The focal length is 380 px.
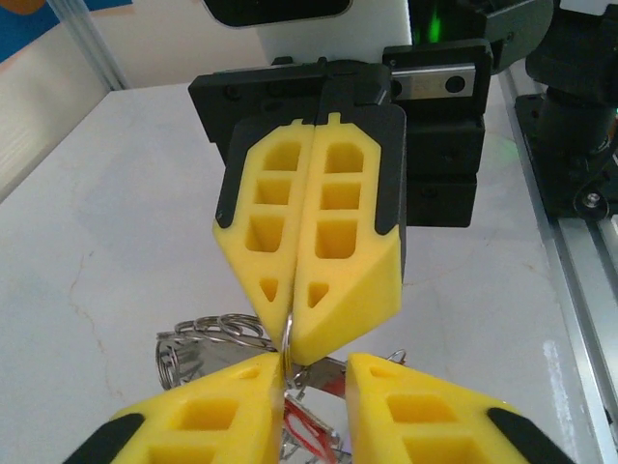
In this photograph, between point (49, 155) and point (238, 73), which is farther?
point (49, 155)

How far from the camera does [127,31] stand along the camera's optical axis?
725 millimetres

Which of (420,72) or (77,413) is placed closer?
(420,72)

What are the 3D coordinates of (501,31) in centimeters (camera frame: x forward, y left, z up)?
(19.0, -9.7, 10.1)

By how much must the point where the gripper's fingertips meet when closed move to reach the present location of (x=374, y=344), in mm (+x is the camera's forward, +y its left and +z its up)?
(208, -50, -55)

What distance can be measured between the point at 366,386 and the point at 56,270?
1.555 feet

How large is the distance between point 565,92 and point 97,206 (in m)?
0.547

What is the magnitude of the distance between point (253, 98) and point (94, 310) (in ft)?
1.140

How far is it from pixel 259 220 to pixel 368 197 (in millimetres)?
30

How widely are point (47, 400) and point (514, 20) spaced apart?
43.8cm

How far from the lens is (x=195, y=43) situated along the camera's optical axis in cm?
71.7

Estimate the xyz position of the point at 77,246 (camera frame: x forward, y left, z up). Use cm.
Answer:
(45.6, 28.1, -1.9)

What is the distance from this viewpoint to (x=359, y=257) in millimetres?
91

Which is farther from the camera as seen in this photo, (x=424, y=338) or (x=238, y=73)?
(x=424, y=338)

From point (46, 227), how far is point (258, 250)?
0.511m

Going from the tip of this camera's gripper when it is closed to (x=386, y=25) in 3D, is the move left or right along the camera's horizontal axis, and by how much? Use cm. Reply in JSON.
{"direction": "right", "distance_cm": 2.4}

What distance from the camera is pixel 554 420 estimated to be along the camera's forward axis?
9.61 inches

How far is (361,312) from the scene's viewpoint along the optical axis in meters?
0.097

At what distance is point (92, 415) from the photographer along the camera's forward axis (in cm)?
30.9

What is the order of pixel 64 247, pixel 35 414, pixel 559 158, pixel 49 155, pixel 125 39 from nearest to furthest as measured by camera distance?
pixel 35 414 < pixel 559 158 < pixel 64 247 < pixel 49 155 < pixel 125 39

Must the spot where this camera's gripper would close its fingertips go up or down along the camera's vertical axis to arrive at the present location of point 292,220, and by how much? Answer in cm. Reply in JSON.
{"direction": "up", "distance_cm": 3.8}

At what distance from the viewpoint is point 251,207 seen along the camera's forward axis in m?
0.104

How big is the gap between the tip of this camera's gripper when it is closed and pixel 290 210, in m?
0.042

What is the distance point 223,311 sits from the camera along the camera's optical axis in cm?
35.2

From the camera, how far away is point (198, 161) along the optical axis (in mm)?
527

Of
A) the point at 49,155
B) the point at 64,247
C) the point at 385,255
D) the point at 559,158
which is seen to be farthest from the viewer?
the point at 49,155

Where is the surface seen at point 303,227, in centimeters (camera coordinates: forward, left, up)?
(9.8, 0.1, 0.1)
